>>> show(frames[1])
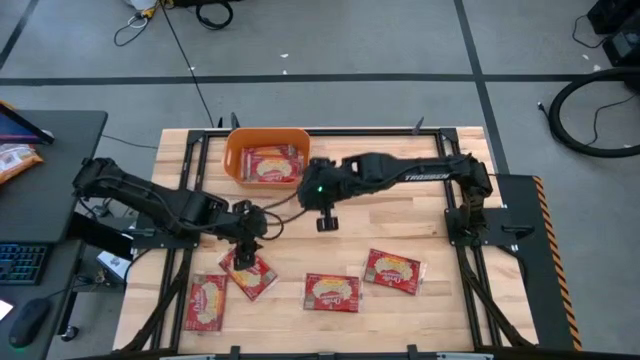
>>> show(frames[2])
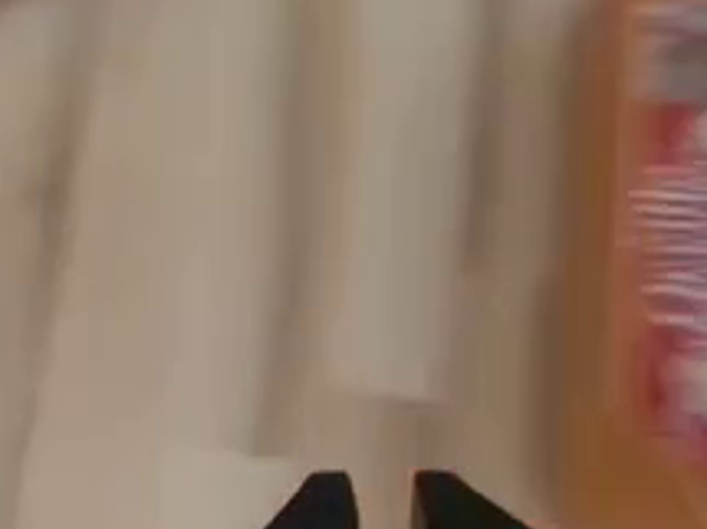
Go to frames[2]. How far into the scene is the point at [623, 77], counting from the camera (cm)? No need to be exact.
Approximately 34 cm.
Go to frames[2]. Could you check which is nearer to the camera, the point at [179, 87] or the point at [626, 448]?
The point at [626, 448].
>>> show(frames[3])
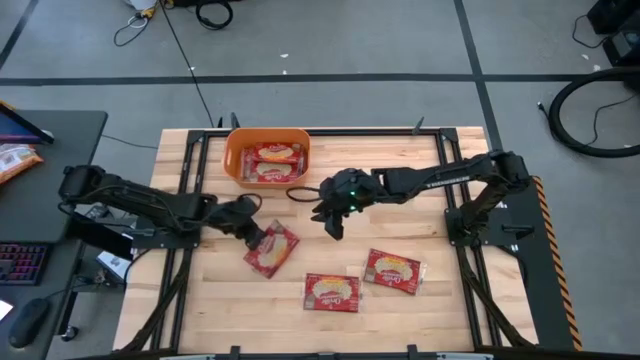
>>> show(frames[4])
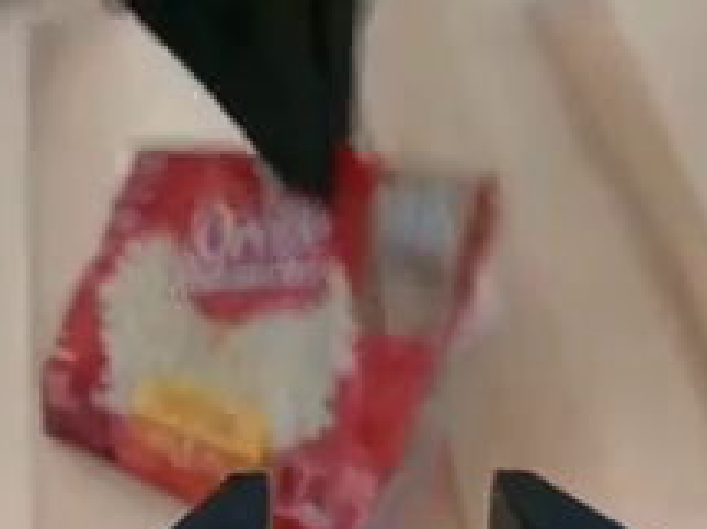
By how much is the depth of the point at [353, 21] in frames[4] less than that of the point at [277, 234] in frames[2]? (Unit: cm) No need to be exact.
9 cm.
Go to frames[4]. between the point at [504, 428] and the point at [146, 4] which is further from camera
The point at [504, 428].
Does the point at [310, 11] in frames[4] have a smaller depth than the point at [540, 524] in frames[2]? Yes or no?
Yes.
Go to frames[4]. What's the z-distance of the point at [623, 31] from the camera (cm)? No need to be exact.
Approximately 38 cm.
